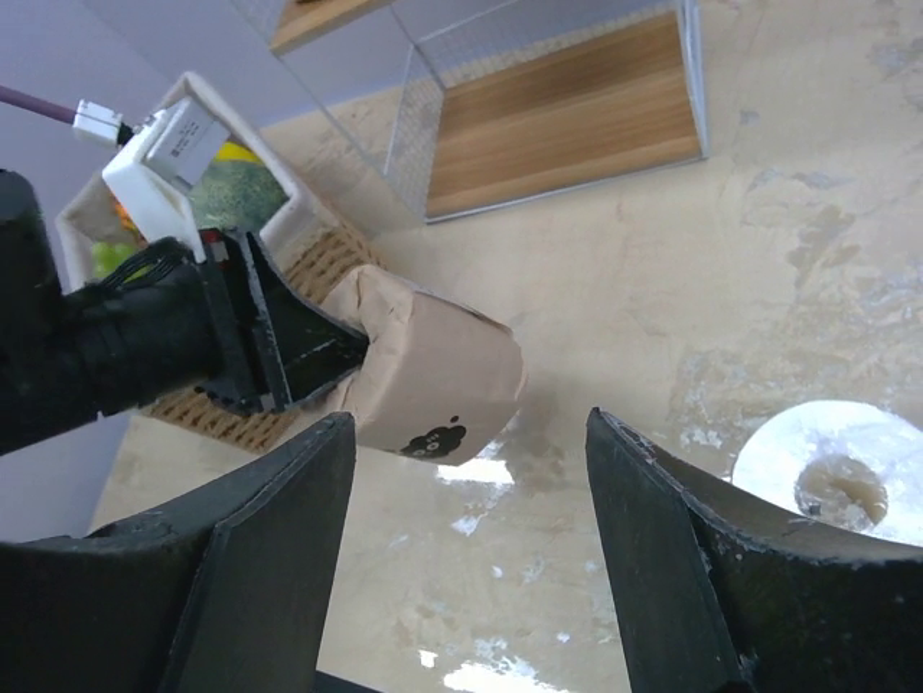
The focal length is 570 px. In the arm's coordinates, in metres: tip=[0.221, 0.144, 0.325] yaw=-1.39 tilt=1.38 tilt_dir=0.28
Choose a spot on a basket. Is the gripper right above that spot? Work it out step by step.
Basket: pixel (315, 249)
Spot straight below the gripper: (681, 563)
Error right in the picture ≈ -0.248 m
Error up in the picture ≈ 0.263 m
Picture right, in the arm's axes = (cos(yaw), sin(yaw)) = (cos(-1.39), sin(-1.39)) = (0.180, -0.984)
Picture up, in the arm's axes = (-sin(yaw), cos(yaw)) = (0.984, 0.180)
Move = error right × picture right + error up × picture up = -0.248 × (0.180, -0.984) + 0.263 × (0.984, 0.180) = (0.214, 0.291) m
Target = tip + move = (0.221, 0.144) + (0.214, 0.291) = (0.435, 0.435) m
Length of the move = √(0.214² + 0.291²) = 0.361 m
Lined up (within 0.02 m)? 0.361 ≥ 0.02, so no
